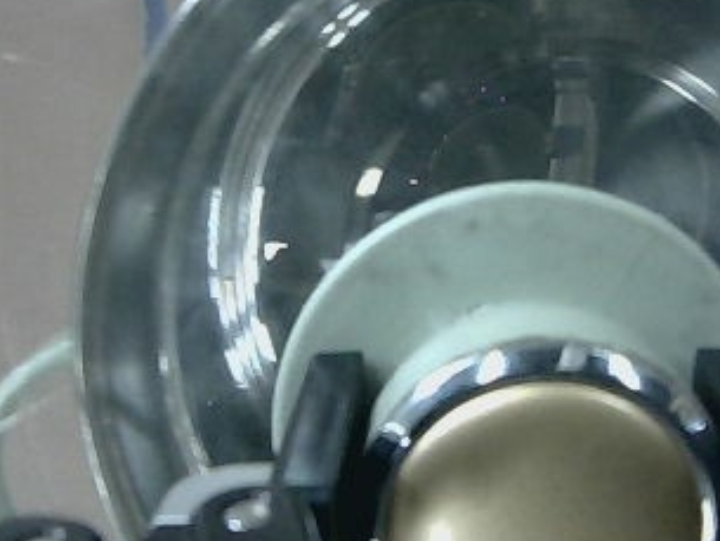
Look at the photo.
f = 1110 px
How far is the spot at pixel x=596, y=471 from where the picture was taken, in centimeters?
Close to 13 cm.

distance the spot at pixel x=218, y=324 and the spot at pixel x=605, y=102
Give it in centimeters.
Looks like 9 cm.

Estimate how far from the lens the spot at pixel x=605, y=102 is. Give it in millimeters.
I'd estimate 228 mm.

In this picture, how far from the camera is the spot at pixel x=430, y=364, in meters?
Roughly 0.14 m from the viewpoint.

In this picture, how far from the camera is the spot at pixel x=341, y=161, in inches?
Roughly 11 in.

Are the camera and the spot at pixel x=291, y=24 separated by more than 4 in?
yep

